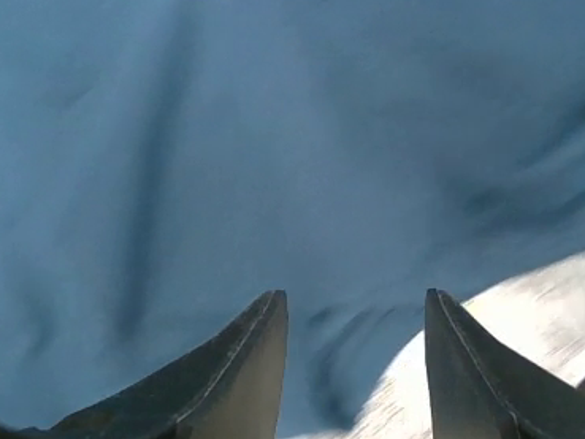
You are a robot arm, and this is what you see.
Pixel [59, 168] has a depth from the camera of 0.299 meters.
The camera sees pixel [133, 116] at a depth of 0.281 meters.
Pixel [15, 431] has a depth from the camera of 0.042 meters.
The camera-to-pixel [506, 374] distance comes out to 0.089 meters.
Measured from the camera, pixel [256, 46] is 0.260 meters away.
